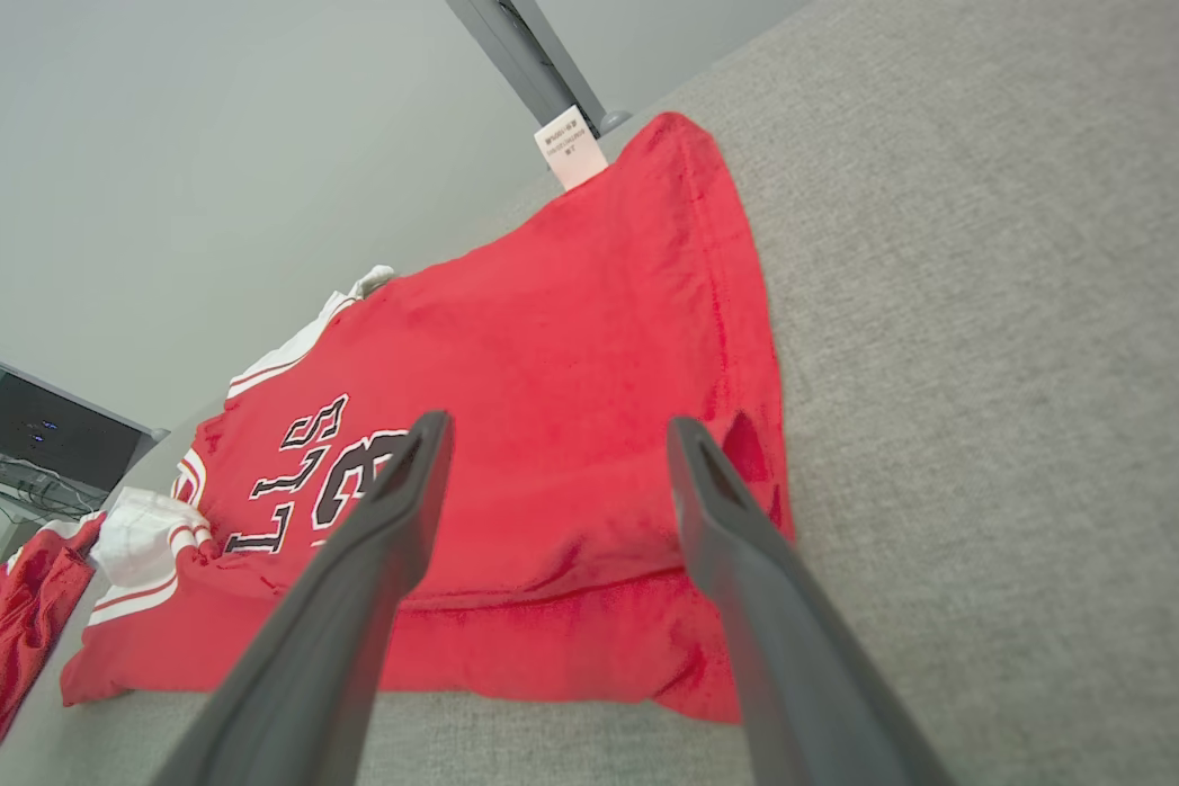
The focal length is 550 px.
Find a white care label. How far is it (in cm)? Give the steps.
Position in the image: (564, 139)
Endpoints: (554, 120), (587, 178)
Size in the image = √((587 − 554)² + (178 − 120)²) = 67 px
True size ≈ 3.0 cm
Depth = focal length × true size / size in the image = 550 × 3.0 / 67 = 24.6 cm
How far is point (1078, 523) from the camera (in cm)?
10.4
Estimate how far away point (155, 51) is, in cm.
52.2
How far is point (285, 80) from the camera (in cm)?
54.8
